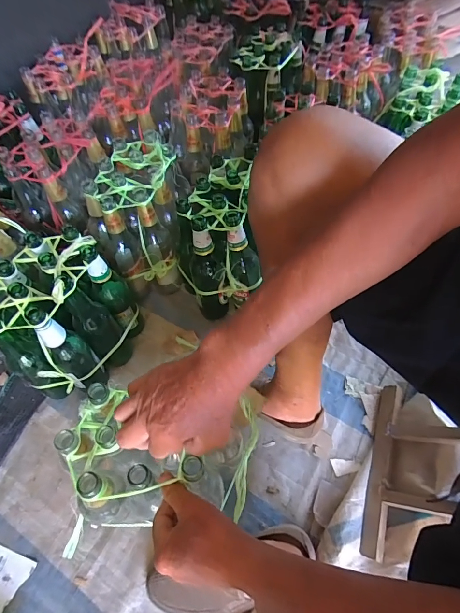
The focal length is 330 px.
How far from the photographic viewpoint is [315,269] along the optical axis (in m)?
0.285

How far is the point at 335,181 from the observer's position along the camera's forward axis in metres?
0.332

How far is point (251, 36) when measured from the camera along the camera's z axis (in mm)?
994

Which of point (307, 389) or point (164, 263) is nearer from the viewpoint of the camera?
point (307, 389)

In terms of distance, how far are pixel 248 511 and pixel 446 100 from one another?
97.1cm

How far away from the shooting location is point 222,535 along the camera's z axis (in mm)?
307

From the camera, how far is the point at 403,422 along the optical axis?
64.6 cm

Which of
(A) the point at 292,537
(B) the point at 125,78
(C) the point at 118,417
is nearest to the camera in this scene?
(C) the point at 118,417

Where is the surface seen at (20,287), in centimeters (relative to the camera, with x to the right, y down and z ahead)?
(-34.6, -3.1, 54.1)

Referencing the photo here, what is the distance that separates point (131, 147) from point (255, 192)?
50.9 centimetres

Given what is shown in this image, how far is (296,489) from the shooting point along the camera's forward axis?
2.007 ft

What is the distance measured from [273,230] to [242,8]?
43.02 inches

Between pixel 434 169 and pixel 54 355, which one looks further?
pixel 54 355

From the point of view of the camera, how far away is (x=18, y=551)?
56.9cm

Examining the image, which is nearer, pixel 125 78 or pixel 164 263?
pixel 164 263

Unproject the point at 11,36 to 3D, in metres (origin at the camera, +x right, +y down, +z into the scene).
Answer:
(-0.883, -1.088, 1.361)

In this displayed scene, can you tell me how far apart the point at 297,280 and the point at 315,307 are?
0.028 metres

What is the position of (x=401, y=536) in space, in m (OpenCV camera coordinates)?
(0.279, 0.376, 0.541)

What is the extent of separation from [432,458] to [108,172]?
0.822 metres

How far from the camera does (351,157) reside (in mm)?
328

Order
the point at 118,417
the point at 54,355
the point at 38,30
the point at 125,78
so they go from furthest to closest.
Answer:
the point at 38,30 → the point at 125,78 → the point at 54,355 → the point at 118,417

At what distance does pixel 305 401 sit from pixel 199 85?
834mm

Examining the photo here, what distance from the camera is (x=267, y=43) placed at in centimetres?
98.1
